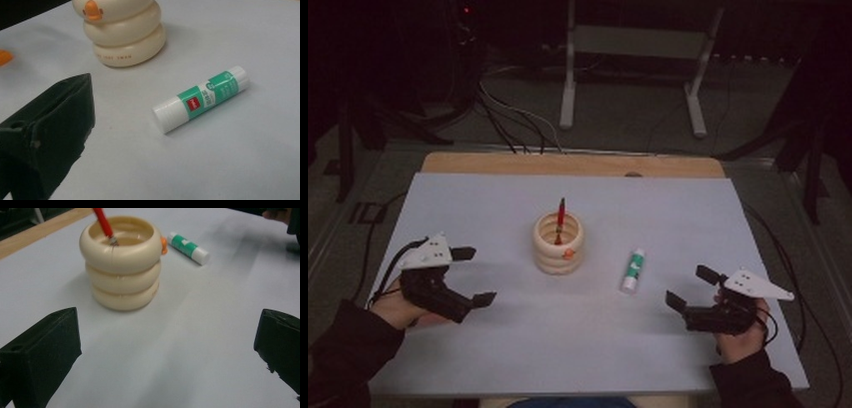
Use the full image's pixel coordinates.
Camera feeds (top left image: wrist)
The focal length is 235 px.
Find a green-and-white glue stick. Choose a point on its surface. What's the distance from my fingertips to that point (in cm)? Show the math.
Where the fingertips would meet: at (197, 84), depth: about 11.2 cm
Green-and-white glue stick: at (200, 99), depth: about 20.9 cm
Forward = object depth - fingertip depth = 20.9 - 11.2 = 9.7 cm
Right of the fingertips: about 1.0 cm
Down from the fingertips: about 1.9 cm
Total distance = sqrt(forward^2 + right^2 + down^2) = sqrt(9.7^2 + 1.0^2 + 1.9^2) = 9.9 cm
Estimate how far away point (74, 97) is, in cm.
7.1
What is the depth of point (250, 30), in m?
0.33
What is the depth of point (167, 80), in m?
0.27
